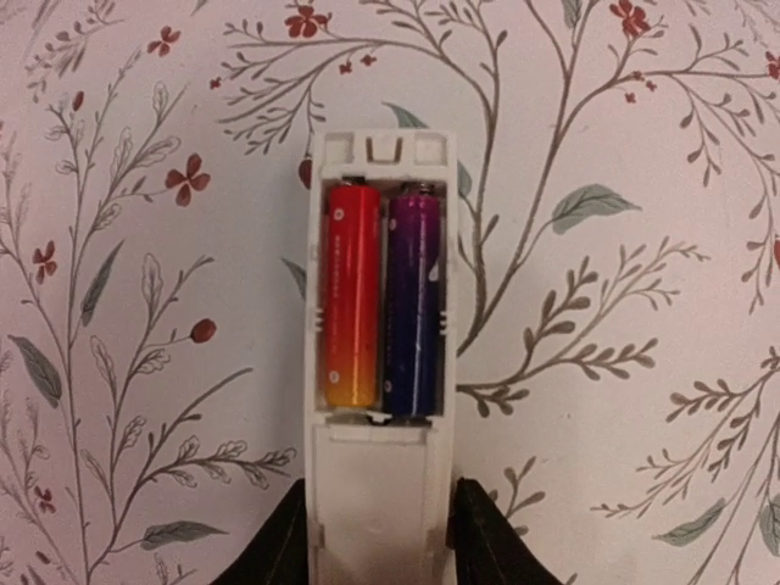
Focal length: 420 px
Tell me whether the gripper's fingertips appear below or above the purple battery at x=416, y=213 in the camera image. below
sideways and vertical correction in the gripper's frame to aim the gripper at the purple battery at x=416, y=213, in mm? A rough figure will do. right: 5 mm, up: 65 mm
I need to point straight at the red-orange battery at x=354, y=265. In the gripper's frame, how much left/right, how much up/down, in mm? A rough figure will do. left: 7 mm, up: 57 mm
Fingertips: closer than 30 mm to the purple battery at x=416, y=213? no
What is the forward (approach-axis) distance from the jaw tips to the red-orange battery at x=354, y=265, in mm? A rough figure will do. 11 mm
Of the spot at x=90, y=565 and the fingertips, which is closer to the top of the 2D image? the fingertips
